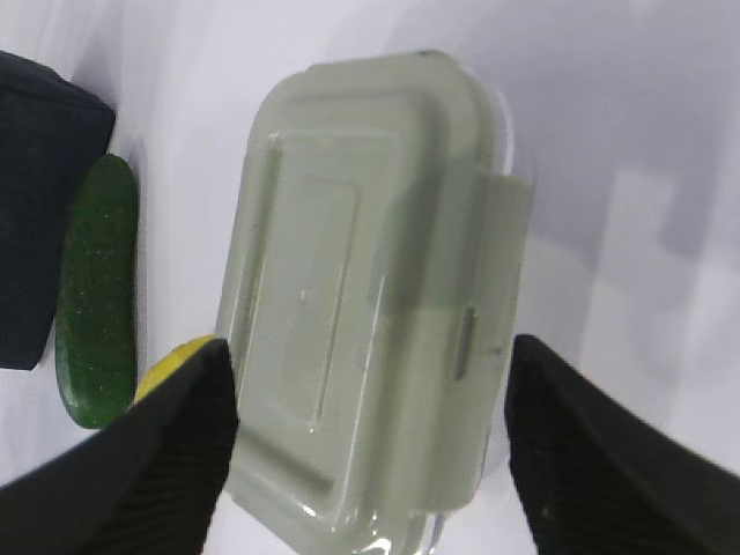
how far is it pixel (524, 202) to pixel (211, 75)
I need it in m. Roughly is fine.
0.26
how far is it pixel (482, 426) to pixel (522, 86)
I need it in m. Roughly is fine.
0.12
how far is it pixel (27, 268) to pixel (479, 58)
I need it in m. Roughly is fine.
0.38
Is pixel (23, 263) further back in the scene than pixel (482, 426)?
yes
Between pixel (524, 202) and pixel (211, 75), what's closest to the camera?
pixel (524, 202)
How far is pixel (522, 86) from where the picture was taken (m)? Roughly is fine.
0.19
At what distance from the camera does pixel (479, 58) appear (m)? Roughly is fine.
0.21
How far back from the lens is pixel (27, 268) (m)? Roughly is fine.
0.43
